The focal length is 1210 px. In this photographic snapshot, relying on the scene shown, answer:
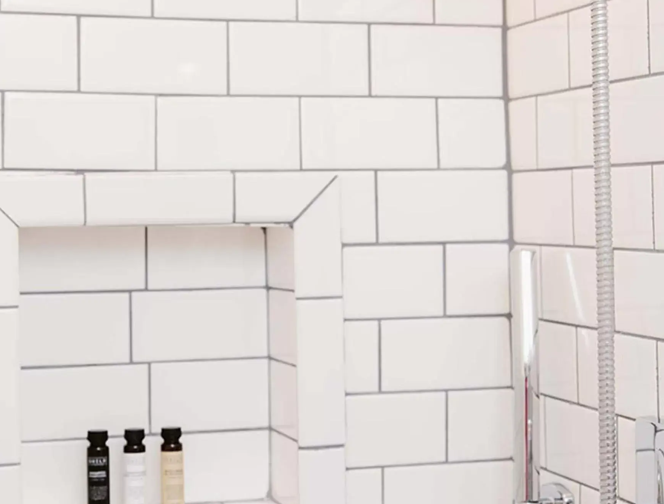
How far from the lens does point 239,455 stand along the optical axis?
156 cm

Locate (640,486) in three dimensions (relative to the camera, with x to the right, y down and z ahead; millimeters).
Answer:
(314, 239, 1262)

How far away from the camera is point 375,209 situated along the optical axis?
1500mm

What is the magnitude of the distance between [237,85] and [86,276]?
0.30 m

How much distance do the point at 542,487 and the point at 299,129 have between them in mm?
516

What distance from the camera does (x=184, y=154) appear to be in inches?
56.3

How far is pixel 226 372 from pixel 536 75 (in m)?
0.53

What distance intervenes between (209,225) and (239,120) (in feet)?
0.44

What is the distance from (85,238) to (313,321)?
0.98ft

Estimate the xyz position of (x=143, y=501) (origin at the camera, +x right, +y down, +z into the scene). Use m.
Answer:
(-0.23, 0.30, 1.47)

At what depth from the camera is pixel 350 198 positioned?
1488 mm

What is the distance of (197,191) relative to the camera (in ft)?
4.68

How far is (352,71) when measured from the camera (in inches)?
58.6

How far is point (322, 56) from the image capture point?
1477mm

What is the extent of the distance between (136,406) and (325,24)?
527 millimetres

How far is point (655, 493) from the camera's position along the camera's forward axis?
48.6 inches

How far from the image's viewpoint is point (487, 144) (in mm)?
1544

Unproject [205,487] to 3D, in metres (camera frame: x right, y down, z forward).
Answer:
(-0.16, 0.30, 1.54)
